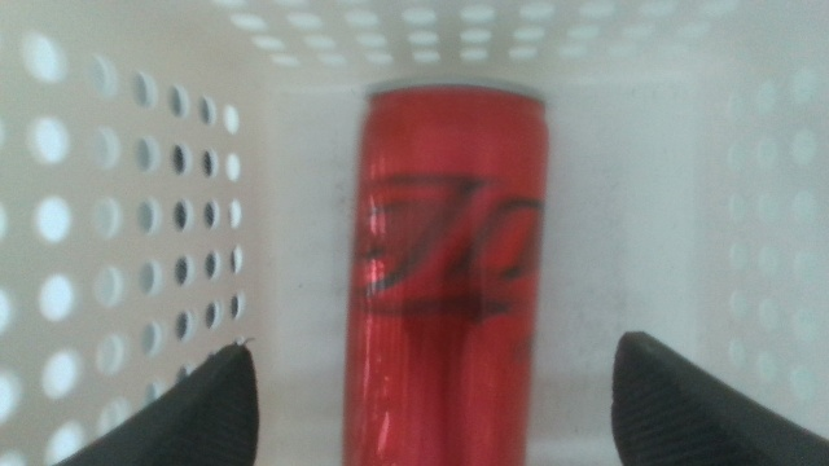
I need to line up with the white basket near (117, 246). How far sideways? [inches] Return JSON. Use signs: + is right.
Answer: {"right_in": -2.9}
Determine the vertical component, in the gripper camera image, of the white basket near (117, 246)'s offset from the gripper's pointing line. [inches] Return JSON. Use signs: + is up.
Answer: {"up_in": 0.8}
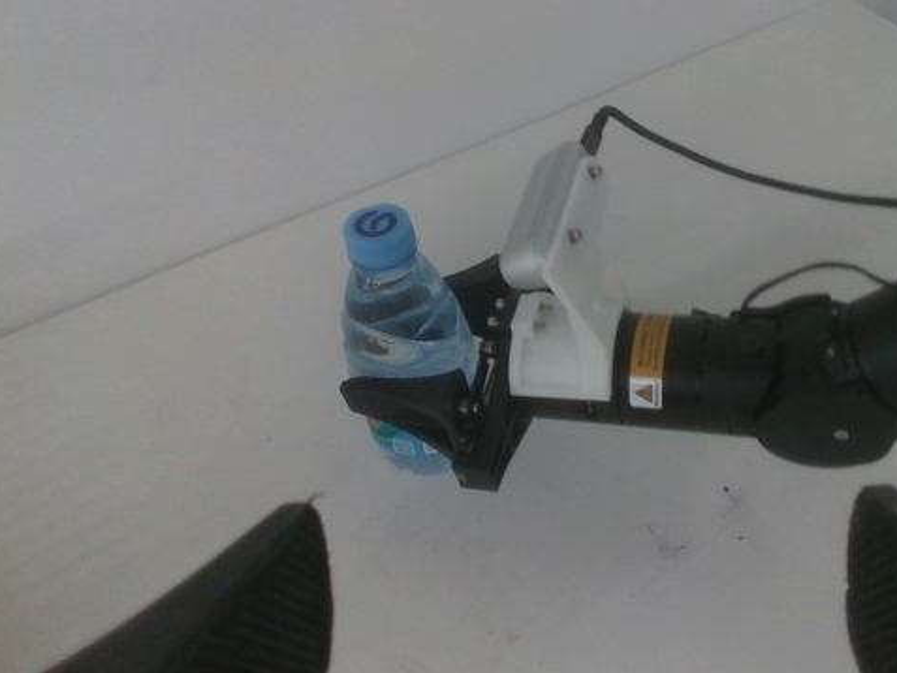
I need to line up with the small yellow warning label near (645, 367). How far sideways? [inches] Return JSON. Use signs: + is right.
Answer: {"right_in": 1.3}
